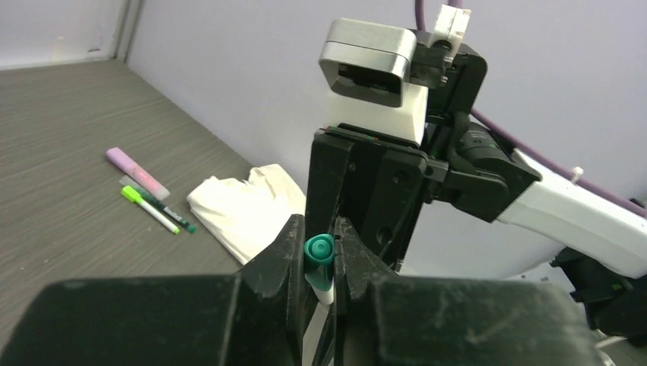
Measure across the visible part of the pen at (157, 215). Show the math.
Real size ≈ 10.6 cm
Opposite edges: (123, 187), (177, 232)
Size in pixels = √((177 − 123)² + (232 − 187)²) = 70 px
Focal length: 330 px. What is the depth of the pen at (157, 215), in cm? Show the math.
Depth = focal length × real size / size in pixels = 330 × 10.6 / 70 = 50.0 cm
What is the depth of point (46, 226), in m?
0.411
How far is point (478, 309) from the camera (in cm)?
3.2
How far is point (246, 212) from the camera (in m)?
0.582
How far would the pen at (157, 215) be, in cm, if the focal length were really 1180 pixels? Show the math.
Depth = focal length × real size / size in pixels = 1180 × 10.6 / 70 = 178.7 cm
